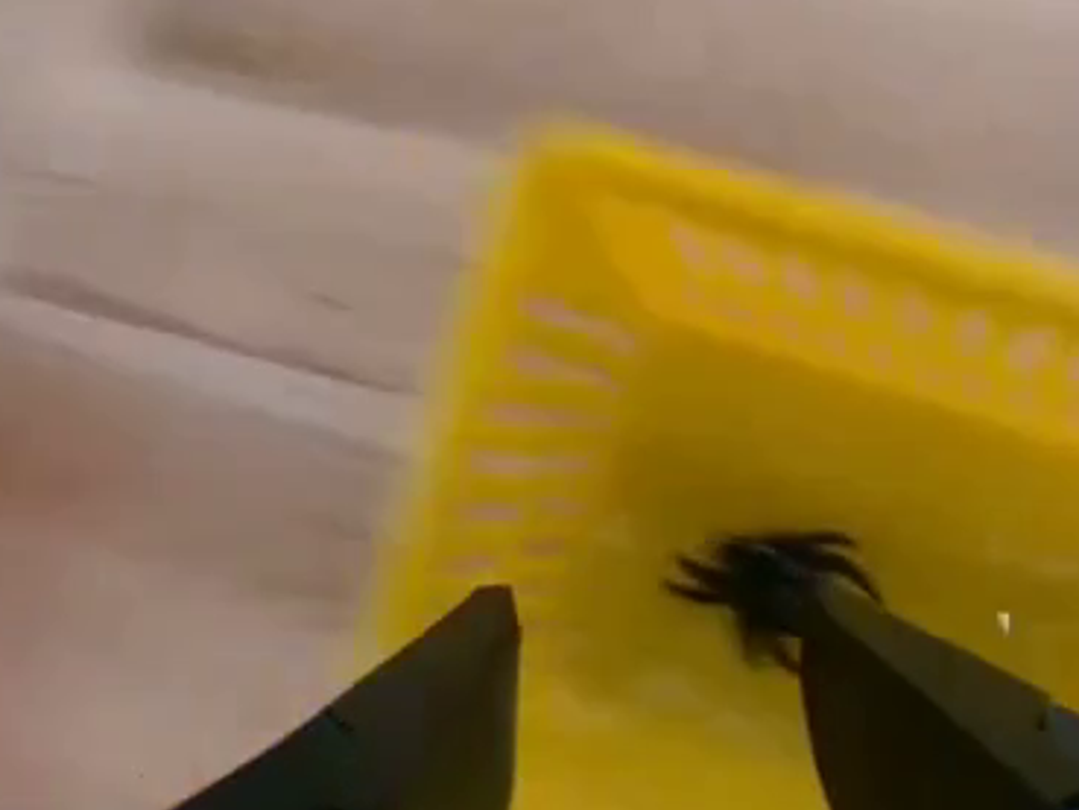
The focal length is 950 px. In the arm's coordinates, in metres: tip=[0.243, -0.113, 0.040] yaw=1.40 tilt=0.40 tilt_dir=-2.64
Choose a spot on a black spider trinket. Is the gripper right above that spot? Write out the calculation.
Black spider trinket: at (764, 577)
Where the gripper would land: (725, 556)
Offset right in the picture ~ 0.007 m
Offset up in the picture ~ -0.003 m
Picture right, in the arm's axes = (cos(yaw), sin(yaw)) = (cos(1.40), sin(1.40)) = (0.170, 0.985)
Picture up, in the arm's axes = (-sin(yaw), cos(yaw)) = (-0.985, 0.170)
Move = offset right * picture right + offset up * picture up = 0.007 * (0.170, 0.985) + (-0.003) * (-0.985, 0.170) = (0.004, 0.006) m
Target = tip + move = (0.243, -0.113) + (0.004, 0.006) = (0.247, -0.107) m
Length of the move = sqrt(0.004**2 + 0.006**2) = 0.007 m
Lined up (within 0.02 m)? 0.007 < 0.02, so yes
